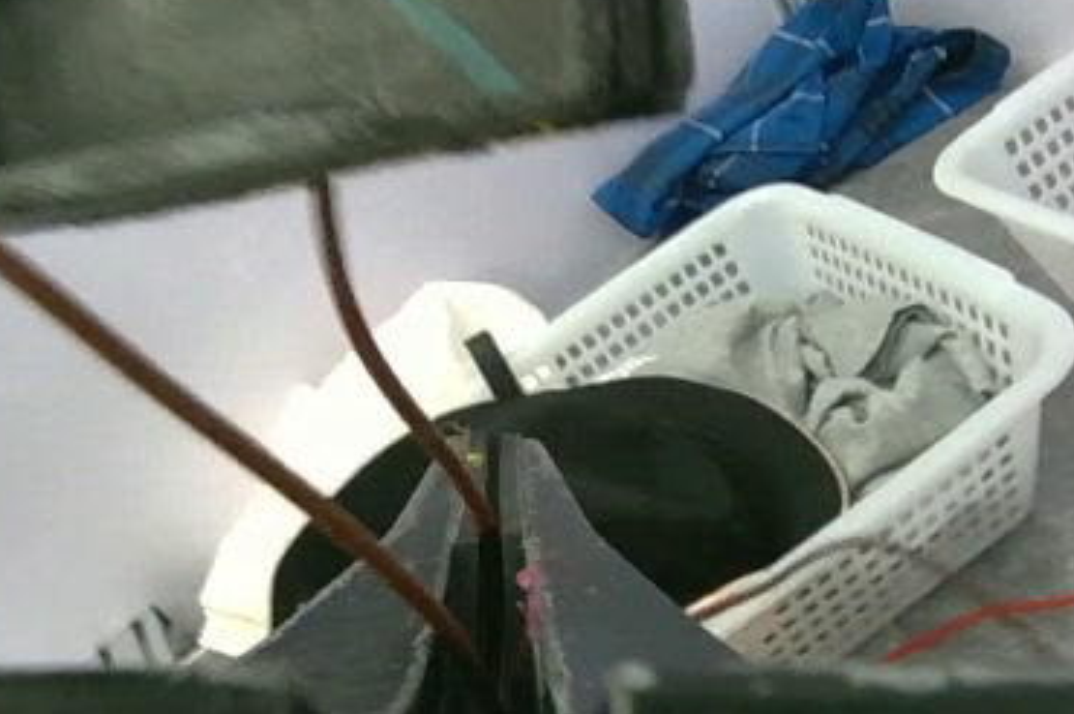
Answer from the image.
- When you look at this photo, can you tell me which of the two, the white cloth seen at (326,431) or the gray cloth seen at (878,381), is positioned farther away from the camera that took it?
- It's the white cloth.
